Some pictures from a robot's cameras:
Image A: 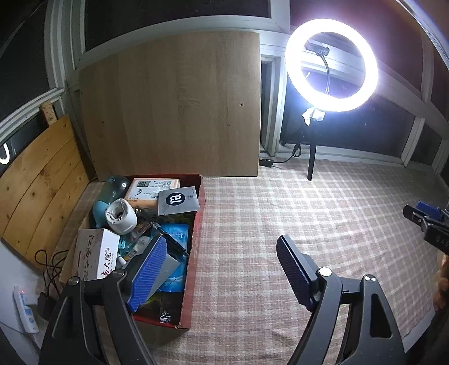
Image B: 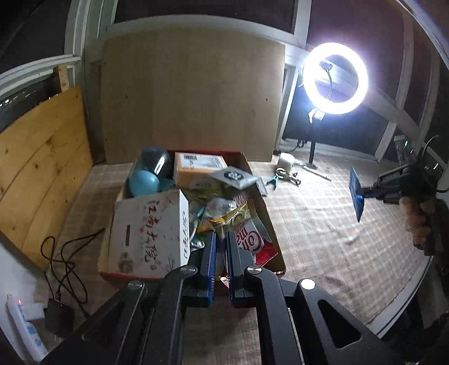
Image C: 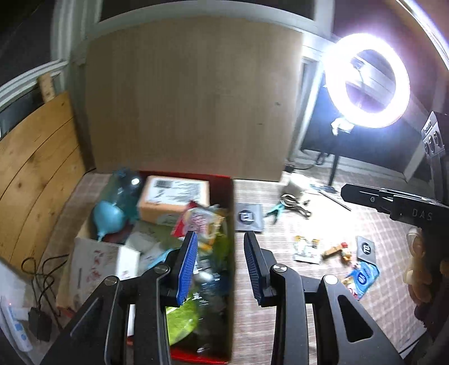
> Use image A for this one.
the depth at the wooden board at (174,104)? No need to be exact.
0.39 m or so.
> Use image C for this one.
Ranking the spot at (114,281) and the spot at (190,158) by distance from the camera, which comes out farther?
The spot at (190,158), it's more distant.
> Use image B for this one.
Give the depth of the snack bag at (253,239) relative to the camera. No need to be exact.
Approximately 0.14 m.
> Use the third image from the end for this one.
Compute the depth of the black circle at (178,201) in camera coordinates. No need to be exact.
That's 0.31 m.
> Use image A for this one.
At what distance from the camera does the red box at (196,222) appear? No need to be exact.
It's about 0.30 m away.
